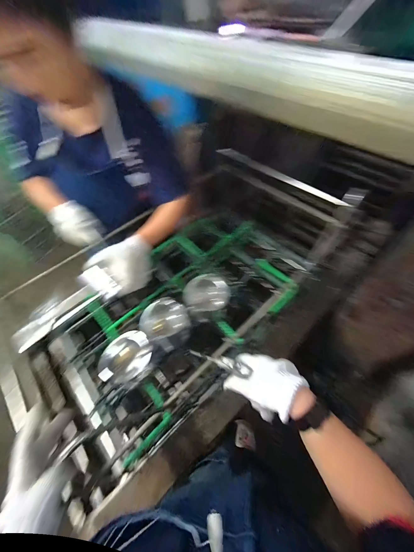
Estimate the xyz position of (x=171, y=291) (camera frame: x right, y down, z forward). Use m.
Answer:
(-0.122, 0.054, 0.762)

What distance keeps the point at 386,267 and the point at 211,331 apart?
1.812 feet

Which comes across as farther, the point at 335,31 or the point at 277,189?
the point at 335,31

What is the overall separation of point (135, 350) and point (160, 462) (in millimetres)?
279

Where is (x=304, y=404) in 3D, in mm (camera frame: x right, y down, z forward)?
(141, 188, 319)

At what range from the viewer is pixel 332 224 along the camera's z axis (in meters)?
0.77

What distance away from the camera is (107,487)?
0.54 metres

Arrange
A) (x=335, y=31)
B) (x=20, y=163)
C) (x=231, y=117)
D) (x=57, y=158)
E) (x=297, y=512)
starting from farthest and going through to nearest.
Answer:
(x=335, y=31), (x=231, y=117), (x=20, y=163), (x=57, y=158), (x=297, y=512)

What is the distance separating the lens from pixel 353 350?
0.83m

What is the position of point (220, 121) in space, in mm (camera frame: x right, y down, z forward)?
(50, -562, 795)

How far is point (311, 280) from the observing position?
2.695 ft

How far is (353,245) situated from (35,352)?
3.755 ft

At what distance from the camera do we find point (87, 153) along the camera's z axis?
0.58 metres

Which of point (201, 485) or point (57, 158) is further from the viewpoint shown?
point (57, 158)

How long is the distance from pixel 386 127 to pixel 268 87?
1.245 feet

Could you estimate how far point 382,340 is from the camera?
2.398 ft

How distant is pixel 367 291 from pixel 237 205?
555 millimetres

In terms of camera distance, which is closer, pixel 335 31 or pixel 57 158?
pixel 57 158

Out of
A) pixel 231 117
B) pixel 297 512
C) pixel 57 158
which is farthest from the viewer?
pixel 231 117

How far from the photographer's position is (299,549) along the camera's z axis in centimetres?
29.9

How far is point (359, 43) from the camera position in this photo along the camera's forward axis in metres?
1.52

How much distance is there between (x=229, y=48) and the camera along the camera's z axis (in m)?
0.65

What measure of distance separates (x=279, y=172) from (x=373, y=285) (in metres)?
0.51
